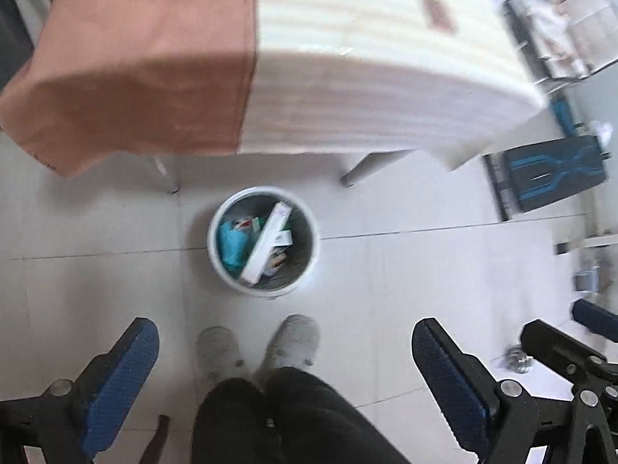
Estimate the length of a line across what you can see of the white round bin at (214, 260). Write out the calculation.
Real span ≈ 26.2 cm
Opposite edges: (217, 208), (306, 275)
Apparent span = √((306 − 217)² + (275 − 208)²) = 111 px
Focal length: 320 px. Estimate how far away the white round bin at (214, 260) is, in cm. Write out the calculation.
Distance from the camera = focal length × real span ÷ apparent span = 320 × 26.2 ÷ 111 = 75.5 cm
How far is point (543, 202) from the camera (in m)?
1.119
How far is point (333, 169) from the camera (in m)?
1.049
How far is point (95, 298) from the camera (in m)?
0.852
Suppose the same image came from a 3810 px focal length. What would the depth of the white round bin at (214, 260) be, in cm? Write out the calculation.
Distance from the camera = focal length × real span ÷ apparent span = 3810 × 26.2 ÷ 111 = 899.3 cm
